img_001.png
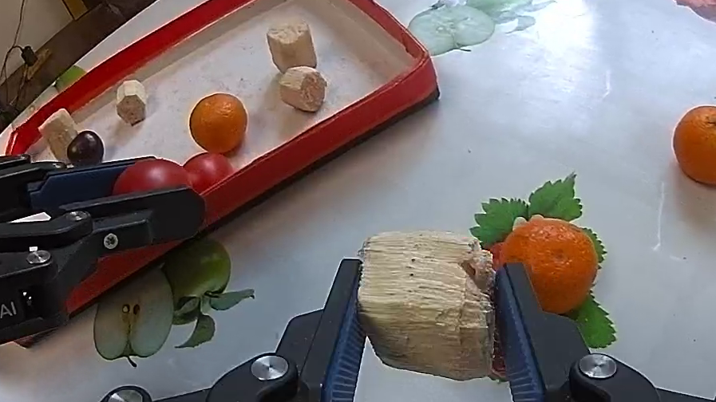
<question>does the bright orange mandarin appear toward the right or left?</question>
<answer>right</answer>
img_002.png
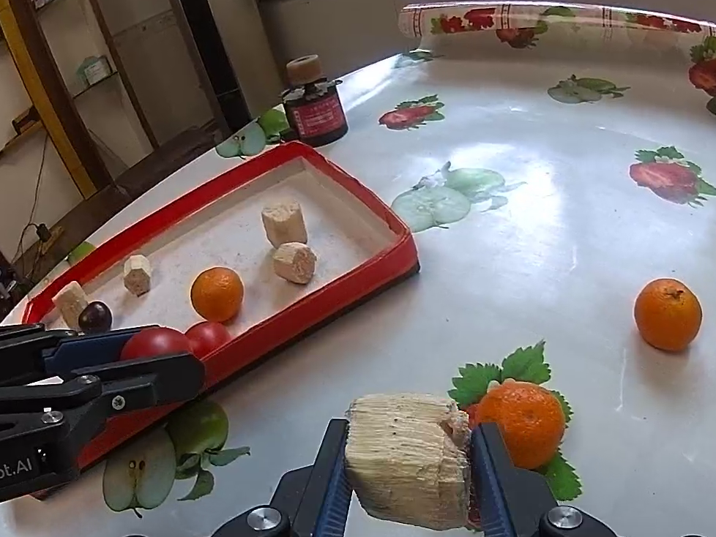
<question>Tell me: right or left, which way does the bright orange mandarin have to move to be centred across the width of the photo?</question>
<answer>left</answer>
